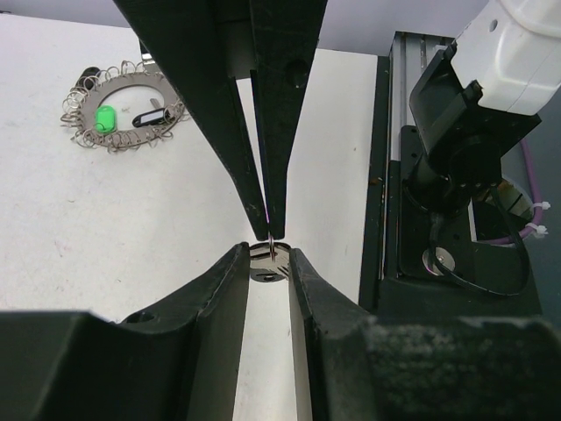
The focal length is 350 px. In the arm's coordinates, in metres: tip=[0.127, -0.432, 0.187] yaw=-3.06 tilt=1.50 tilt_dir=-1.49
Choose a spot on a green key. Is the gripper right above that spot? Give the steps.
Green key: at (106, 118)
Spot straight below the gripper: (273, 350)
Offset right in the image: about -0.213 m
Offset up in the image: about 0.265 m
Image right, in the arm's axes = (cos(yaw), sin(yaw)) = (cos(-3.06), sin(-3.06)) = (-0.997, -0.082)
Image up, in the arm's axes = (-sin(yaw), cos(yaw)) = (0.082, -0.997)
Move = offset right * image right + offset up * image up = -0.213 * (-0.997, -0.082) + 0.265 * (0.082, -0.997) = (0.234, -0.247) m
Target = tip + move = (0.127, -0.432) + (0.234, -0.247) = (0.361, -0.679) m
Distance to move = sqrt(0.234^2 + (-0.247)^2) = 0.340 m
Lined up (within 0.02 m)? 0.340 >= 0.02, so no
